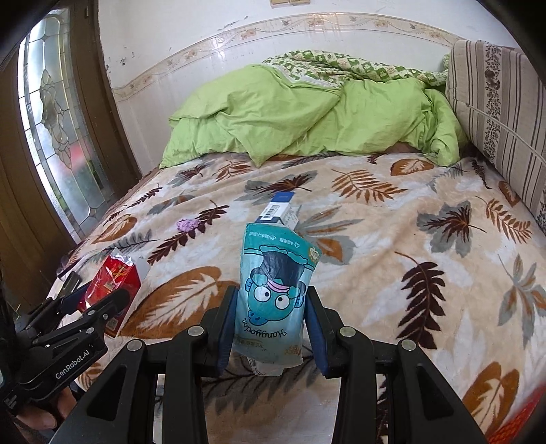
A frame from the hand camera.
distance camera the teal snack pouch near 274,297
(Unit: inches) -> That's 4.0 inches.
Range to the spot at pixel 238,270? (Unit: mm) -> I'd estimate 269 millimeters.
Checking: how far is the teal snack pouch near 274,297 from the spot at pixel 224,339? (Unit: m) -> Roughly 0.035 meters.
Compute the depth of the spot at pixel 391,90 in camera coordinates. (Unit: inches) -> The spot at pixel 391,90 sits about 17.4 inches away.
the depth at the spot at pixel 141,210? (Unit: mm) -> I'd say 478 millimeters.
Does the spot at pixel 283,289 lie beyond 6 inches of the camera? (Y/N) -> N
